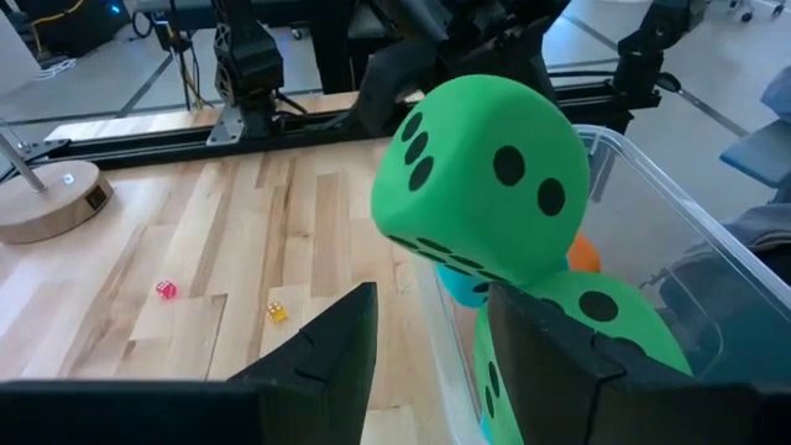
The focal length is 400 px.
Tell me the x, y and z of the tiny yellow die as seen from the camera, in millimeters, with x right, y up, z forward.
(-118, -87, 393)
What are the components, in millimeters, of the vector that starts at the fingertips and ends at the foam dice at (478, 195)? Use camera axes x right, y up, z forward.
(22, 31, 50)
